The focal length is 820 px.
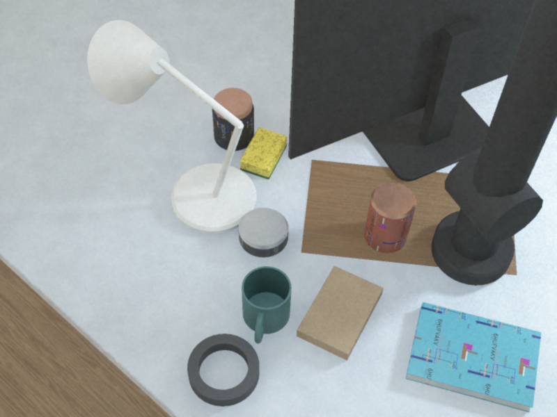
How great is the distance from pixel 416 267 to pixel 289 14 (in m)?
0.662

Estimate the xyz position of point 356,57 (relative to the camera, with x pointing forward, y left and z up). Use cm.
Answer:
(127.1, -12.0, 23.5)

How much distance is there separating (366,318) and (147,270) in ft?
1.223

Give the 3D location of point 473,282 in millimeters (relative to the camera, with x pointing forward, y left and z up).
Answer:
(1351, -321, -122)

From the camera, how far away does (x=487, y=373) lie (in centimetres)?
125.0

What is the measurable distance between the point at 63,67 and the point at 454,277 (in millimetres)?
873

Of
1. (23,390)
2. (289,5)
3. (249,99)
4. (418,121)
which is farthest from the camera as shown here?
(23,390)

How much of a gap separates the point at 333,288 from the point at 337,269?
0.037 metres

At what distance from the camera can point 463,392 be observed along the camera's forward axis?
1.248 metres

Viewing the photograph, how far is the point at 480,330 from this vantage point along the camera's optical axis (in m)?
1.292

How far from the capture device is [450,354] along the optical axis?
4.159 feet

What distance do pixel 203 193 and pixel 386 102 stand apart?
0.354 m

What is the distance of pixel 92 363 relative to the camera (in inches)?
82.30

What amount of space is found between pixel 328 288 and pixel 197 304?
8.49 inches

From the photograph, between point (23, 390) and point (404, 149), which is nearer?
point (404, 149)

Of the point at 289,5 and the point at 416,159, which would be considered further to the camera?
the point at 289,5

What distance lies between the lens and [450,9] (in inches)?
50.89

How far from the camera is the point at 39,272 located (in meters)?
1.364

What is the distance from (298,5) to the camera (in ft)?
3.689

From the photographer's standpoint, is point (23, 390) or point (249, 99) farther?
point (23, 390)

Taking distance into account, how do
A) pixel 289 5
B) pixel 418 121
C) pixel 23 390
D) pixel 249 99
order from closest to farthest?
pixel 249 99 → pixel 418 121 → pixel 289 5 → pixel 23 390

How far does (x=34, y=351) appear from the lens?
210.8cm

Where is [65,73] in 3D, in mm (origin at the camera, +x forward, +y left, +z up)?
(1633, 425, 270)
